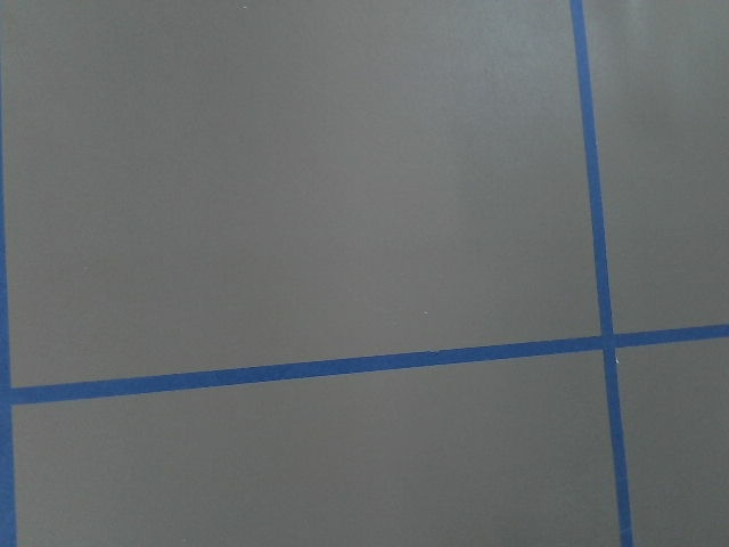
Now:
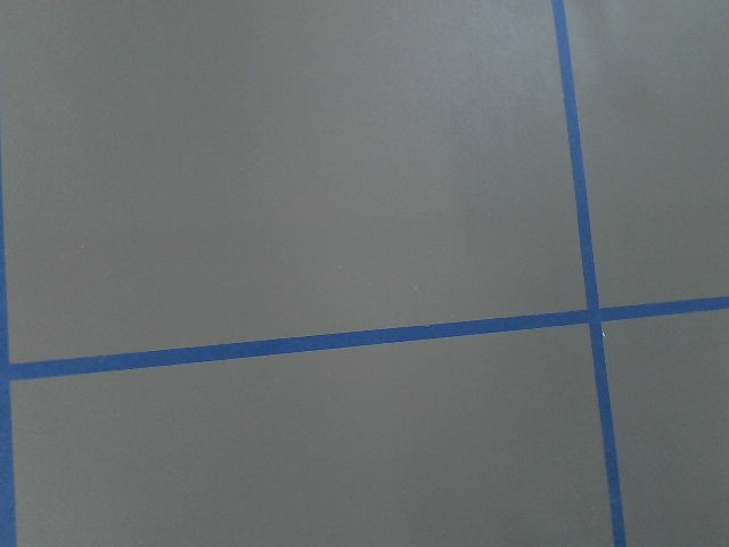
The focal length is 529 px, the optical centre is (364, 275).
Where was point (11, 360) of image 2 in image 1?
[13, 384]
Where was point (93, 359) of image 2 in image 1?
[97, 384]
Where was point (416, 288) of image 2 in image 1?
[426, 313]
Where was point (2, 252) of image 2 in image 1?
[5, 273]
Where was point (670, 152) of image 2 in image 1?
[690, 174]
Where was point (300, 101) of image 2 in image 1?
[310, 120]
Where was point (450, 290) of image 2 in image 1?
[461, 315]
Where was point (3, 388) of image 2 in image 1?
[5, 412]
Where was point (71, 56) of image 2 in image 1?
[76, 71]
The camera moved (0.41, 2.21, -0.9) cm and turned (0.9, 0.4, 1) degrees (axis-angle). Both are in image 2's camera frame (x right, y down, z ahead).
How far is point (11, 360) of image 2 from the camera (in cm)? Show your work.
In image 1: (13, 384)
Lens distortion: small
Without the rotation = (13, 384) rotated by (-0.9, -0.4, -1) degrees = (8, 399)
Parallax in y = 399 - 360 = 39 px
Pixels from centre = 399 - 275 = 124 px
Depth = (focal length · move down - pixels from centre · move ahead) / parallax = (529 · 2.21 - 124 · (-0.9)) / 39 = (1169.09 - (-111.6)) / 39 = 1280.69 / 39 = 32.8 cm
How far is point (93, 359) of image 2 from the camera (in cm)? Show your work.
In image 1: (97, 384)
Lens distortion: small
Without the rotation = (97, 384) rotated by (-0.9, -0.4, -1) degrees = (93, 398)
Parallax in y = 398 - 359 = 39 px
Pixels from centre = 398 - 275 = 123 px
Depth = (focal length · move down - pixels from centre · move ahead) / parallax = (529 · 2.21 - 123 · (-0.9)) / 39 = (1169.09 - (-110.7)) / 39 = 1279.79 / 39 = 32.8 cm
